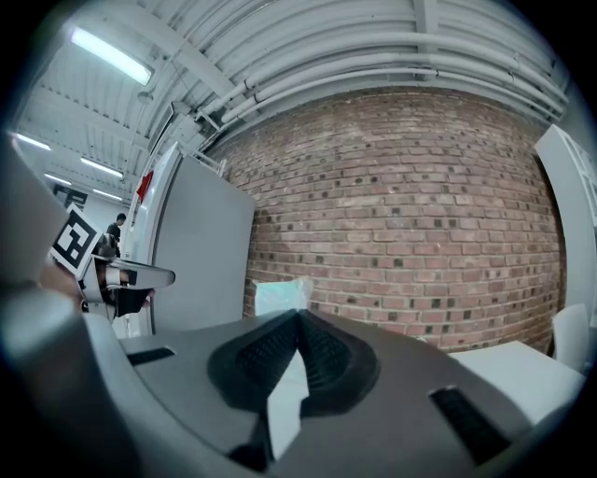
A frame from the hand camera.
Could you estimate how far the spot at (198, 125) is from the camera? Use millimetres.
1224mm.
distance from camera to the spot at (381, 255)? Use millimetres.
585mm.
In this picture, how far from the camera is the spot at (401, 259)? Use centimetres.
54.5cm.
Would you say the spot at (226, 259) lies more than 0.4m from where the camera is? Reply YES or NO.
YES.
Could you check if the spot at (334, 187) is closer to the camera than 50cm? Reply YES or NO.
NO.
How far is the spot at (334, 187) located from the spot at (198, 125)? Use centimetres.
188.0cm.
